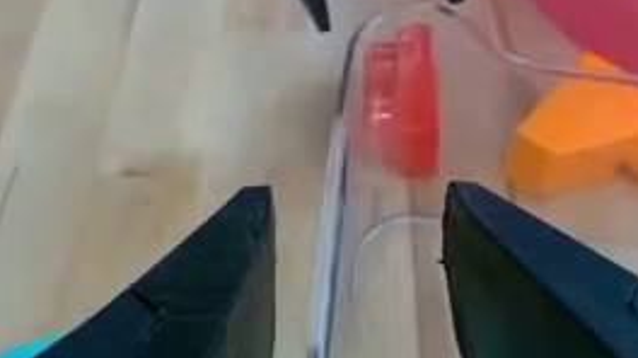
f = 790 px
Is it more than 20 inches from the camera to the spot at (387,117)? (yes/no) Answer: No.
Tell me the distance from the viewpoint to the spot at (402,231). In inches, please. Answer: Approximately 12.9 inches.
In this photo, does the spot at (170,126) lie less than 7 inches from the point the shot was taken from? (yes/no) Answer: No.
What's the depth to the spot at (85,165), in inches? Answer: I'd estimate 13.2 inches.
